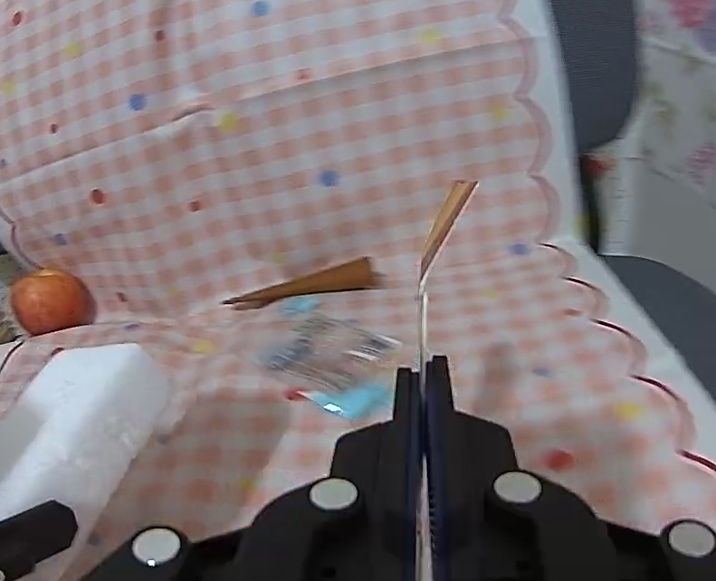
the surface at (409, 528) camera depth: 8 centimeters
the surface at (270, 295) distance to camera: 50 centimeters
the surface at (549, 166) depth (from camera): 47 centimeters
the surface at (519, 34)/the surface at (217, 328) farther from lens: The surface at (217, 328)
